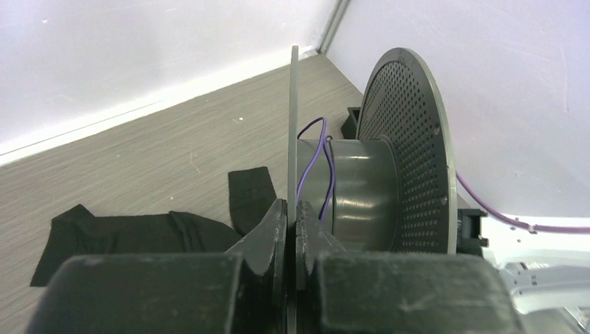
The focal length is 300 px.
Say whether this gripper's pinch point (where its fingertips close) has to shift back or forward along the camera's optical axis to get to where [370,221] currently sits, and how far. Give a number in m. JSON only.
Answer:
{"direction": "forward", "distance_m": 0.021}

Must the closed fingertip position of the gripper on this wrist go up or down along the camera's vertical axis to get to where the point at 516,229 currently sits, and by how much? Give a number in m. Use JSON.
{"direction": "down", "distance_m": 0.063}

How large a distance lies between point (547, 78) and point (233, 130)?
27.00 inches

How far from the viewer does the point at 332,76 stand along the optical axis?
937 mm

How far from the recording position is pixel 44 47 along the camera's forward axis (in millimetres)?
476

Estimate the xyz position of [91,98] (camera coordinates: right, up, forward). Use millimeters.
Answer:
(-410, 142, 600)

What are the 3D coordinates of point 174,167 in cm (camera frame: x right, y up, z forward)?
(-25.5, 0.3, 63.9)

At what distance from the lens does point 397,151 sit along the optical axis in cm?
17.0

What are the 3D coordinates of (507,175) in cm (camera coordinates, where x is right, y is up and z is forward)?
(53.7, -1.5, 75.1)

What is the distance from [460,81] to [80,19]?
2.619 feet

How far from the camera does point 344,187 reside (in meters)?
0.17

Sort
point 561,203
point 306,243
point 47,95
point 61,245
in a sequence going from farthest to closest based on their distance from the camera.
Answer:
point 561,203
point 47,95
point 61,245
point 306,243

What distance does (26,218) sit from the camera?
0.52 metres

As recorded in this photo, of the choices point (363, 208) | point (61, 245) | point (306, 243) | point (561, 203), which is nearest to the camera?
point (306, 243)

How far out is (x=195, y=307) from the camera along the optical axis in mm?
31

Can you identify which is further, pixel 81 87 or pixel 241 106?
pixel 241 106

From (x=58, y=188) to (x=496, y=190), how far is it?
100.0 cm

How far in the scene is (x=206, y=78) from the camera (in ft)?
2.51

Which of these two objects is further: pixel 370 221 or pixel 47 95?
pixel 47 95

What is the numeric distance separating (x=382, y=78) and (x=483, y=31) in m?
0.63

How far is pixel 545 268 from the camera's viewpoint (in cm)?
46.9

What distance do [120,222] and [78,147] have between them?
7.74 inches

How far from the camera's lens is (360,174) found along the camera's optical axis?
17.4 centimetres

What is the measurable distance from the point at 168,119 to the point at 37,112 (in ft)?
0.77

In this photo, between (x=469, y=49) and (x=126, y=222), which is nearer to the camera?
(x=126, y=222)

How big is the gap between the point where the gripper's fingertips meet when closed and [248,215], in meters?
0.49

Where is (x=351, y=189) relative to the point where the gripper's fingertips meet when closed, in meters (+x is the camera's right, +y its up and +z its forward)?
(0.035, 0.006, 0.022)
